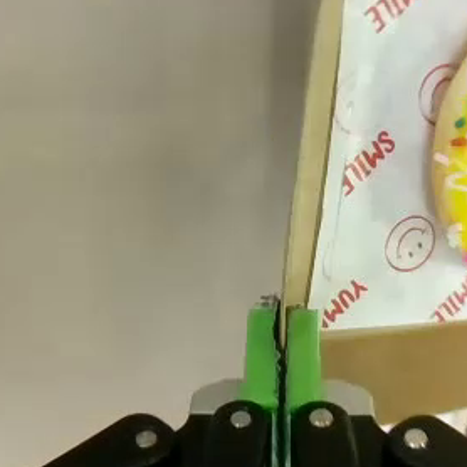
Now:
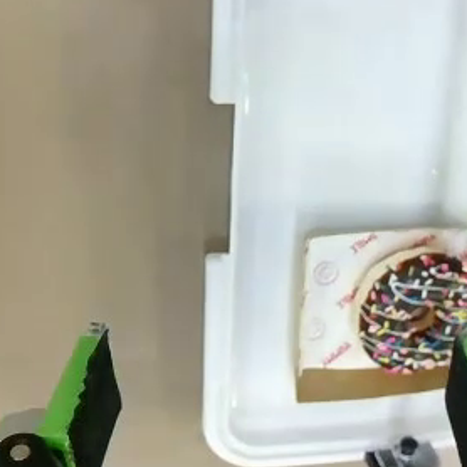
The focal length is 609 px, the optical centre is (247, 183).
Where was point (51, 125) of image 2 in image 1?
[143, 242]
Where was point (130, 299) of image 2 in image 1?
hidden
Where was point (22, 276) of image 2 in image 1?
[110, 389]
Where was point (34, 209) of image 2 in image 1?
[124, 326]
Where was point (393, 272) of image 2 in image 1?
out of view
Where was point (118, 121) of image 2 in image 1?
[219, 239]
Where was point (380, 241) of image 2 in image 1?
out of view
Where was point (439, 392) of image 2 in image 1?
out of view
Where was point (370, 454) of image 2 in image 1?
out of view
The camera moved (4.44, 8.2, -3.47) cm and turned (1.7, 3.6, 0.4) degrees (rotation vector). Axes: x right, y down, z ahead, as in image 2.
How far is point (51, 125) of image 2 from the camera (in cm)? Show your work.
Same point in image 1: (143, 242)
Lens distortion: too large to triangulate
Depth by eye ≈ 37.6 cm
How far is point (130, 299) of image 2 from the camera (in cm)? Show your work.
Same point in image 1: hidden, so can't triangulate
Depth by eye ≈ 41.7 cm
